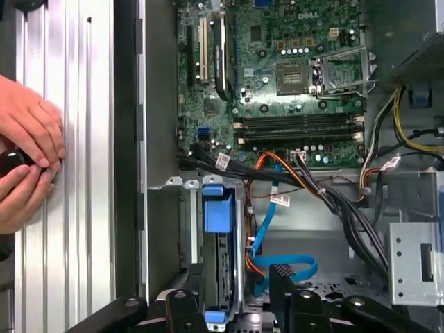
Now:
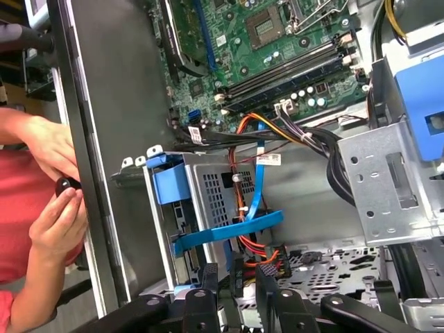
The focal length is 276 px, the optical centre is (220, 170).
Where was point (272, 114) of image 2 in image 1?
[285, 157]
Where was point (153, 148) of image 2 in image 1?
[211, 177]
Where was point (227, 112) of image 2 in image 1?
[243, 142]
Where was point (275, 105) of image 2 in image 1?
[291, 152]
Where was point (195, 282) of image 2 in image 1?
[224, 308]
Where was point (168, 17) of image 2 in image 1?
[221, 40]
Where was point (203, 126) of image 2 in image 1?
[213, 146]
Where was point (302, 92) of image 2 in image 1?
[314, 147]
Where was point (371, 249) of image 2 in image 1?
[335, 286]
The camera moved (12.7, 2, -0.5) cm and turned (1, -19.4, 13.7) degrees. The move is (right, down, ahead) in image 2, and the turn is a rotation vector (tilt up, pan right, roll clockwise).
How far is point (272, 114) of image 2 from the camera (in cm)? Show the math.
Match in image 1: (285, 157)
Lens distortion: small
Corrected for the turn = (285, 157) rotated by (-1, 19.4, -13.7) degrees = (390, 131)
Shift in x = 390 − 272 = 118 px
Pixels from centre = 390 − 220 = 170 px
Depth = (focal length × move right − pixels from centre × move ahead) / shift = (276 × 12.7 − 170 × (-0.5)) / 118 = (3505.2 − (-85)) / 118 = 3590.2 / 118 = 30.4 cm
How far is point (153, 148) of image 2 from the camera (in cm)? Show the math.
Match in image 1: (211, 177)
Lens distortion: small
Corrected for the turn = (211, 177) rotated by (-1, 19.4, -13.7) degrees = (309, 173)
Shift in x = 309 − 153 = 156 px
Pixels from centre = 309 − 220 = 89 px
Depth = (focal length × move right − pixels from centre × move ahead) / shift = (276 × 12.7 − 89 × (-0.5)) / 156 = (3505.2 − (-44.5)) / 156 = 3549.7 / 156 = 22.8 cm
